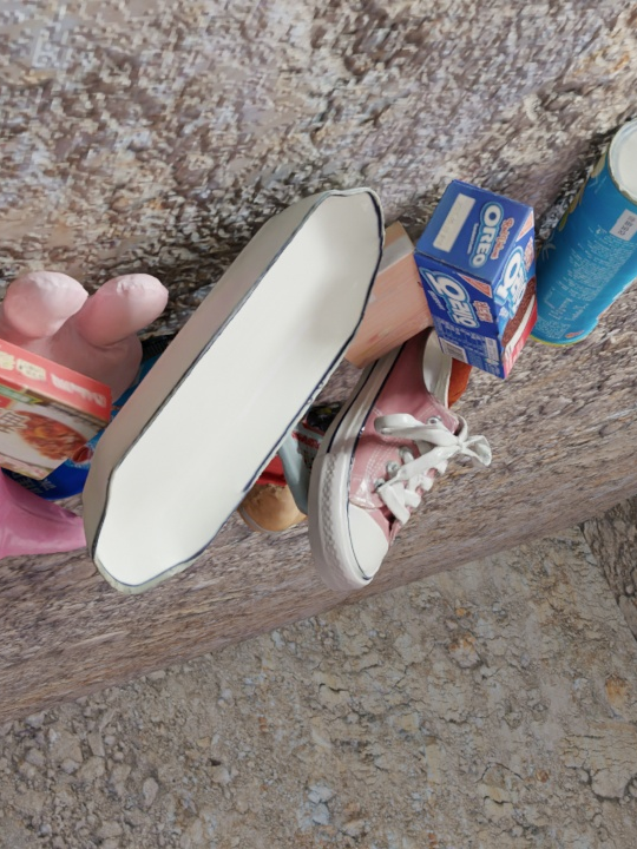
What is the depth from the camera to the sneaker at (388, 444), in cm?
81.5
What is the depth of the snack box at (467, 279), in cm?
73.6
